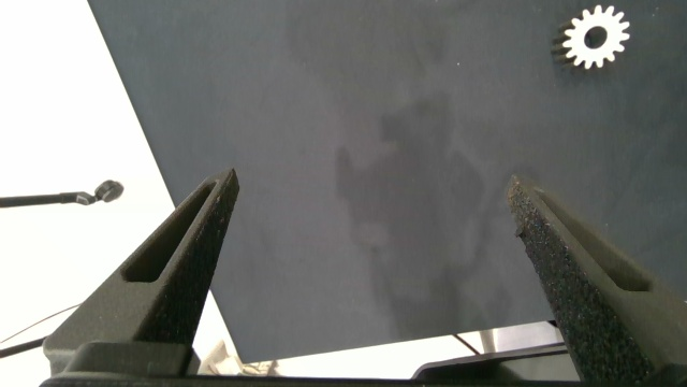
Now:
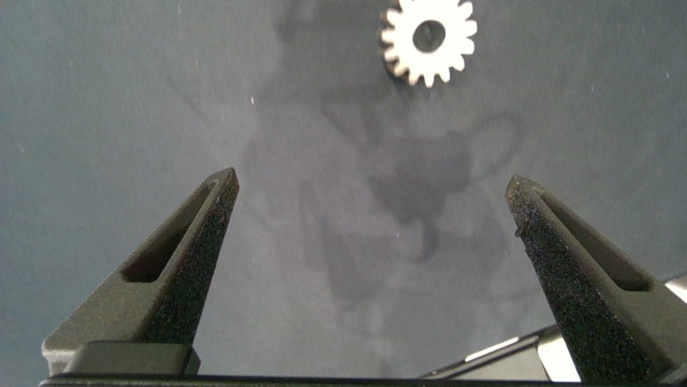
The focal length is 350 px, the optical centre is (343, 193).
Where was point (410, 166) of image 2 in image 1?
[550, 133]
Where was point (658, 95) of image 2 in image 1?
out of view
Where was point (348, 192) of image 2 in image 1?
[499, 143]
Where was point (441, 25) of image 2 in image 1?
[604, 29]
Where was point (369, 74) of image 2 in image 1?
[540, 63]
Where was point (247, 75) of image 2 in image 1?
[461, 48]
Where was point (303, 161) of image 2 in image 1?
[476, 112]
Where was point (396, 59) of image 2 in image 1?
[568, 49]
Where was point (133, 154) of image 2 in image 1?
[369, 82]
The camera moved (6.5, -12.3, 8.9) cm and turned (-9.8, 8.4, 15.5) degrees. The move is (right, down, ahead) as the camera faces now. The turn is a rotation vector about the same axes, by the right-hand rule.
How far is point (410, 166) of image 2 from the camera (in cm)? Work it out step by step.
Match in image 1: (550, 133)
Lens distortion: small
Corrected for the turn = (550, 133) rotated by (9.8, -8.4, -15.5) degrees = (465, 29)
Shift in y = 29 - 166 = -137 px
Pixels from centre = 29 - 193 = -164 px
Depth = (focal length * move down - pixels from centre * move ahead) / shift = (350 * (-12.3) - (-164) * 8.9) / (-137) = (-4305 - (-1459.6)) / (-137) = -2845.4 / (-137) = 20.8 cm
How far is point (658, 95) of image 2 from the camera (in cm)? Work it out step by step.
Match in image 1: out of view, so can't triangulate
Estimated depth ≈ 19.4 cm
